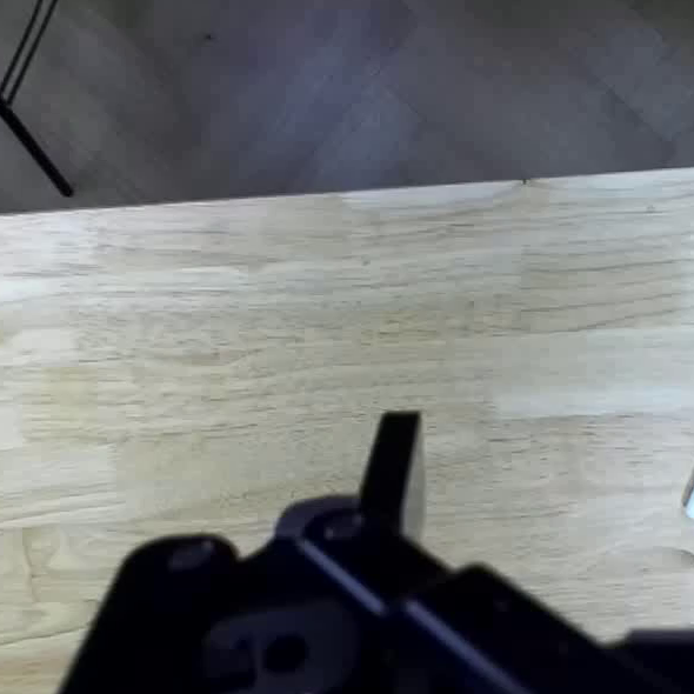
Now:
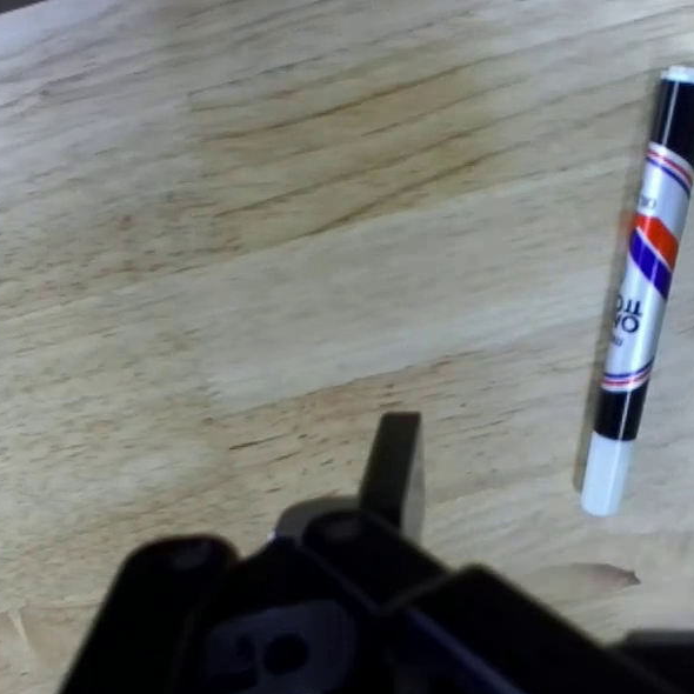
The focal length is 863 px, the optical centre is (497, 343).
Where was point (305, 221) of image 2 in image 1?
[569, 323]
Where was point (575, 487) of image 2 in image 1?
[683, 502]
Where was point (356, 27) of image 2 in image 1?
[625, 229]
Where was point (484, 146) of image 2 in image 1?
[676, 303]
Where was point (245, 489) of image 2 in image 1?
[492, 465]
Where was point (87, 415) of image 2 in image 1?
[415, 405]
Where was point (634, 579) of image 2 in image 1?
out of view
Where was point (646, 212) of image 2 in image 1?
out of view
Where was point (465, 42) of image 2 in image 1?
[680, 248]
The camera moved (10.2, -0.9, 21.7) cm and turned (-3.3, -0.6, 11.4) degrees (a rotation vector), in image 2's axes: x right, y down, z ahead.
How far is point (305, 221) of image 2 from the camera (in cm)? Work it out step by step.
In image 1: (569, 323)
Lens distortion: small
Corrected for the turn = (569, 323) rotated by (3.3, 0.6, -11.4) degrees = (568, 259)
Disparity in x = 568 − 305 = 263 px
Pixels from centre = 568 − 497 = 71 px
Depth = (focal length × move right − pixels from centre × move ahead) ÷ disparity = (863 × 10.2 − 71 × 21.7) ÷ 263 = (8802.6 − 1540.7) ÷ 263 = 7261.9 ÷ 263 = 27.6 cm
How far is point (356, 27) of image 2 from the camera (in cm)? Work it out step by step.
In image 1: (625, 229)
Lens distortion: small
Corrected for the turn = (625, 229) rotated by (3.3, 0.6, -11.4) degrees = (605, 154)
Disparity in x = 605 − 356 = 249 px
Pixels from centre = 605 − 497 = 108 px
Depth = (focal length × move right − pixels from centre × move ahead) ÷ disparity = (863 × 10.2 − 108 × 21.7) ÷ 249 = (8802.6 − 2343.6) ÷ 249 = 6459 ÷ 249 = 25.9 cm
